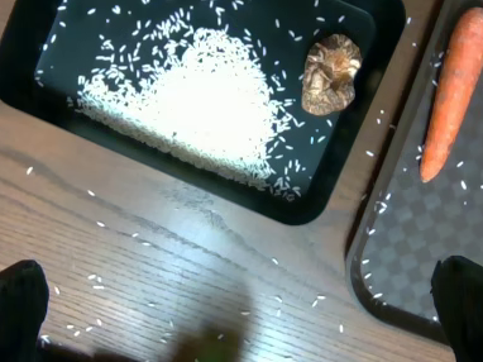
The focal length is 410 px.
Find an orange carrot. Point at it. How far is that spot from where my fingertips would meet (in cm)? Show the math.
Where the fingertips would meet: at (236, 280), depth ~ 9.5 cm
Orange carrot: at (474, 31), depth ~ 30.1 cm
Ahead = object depth - fingertip depth = 30.1 - 9.5 = 20.6 cm
Right of the fingertips ~ 17.4 cm
Down from the fingertips ~ -11.0 cm
Straight-line distance = sqrt(ahead**2 + right**2 + down**2) = sqrt(20.6**2 + 17.4**2 + (-11.0)**2) = 29.1 cm
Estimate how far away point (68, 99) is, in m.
0.343
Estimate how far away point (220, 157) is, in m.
0.338
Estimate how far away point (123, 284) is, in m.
0.349
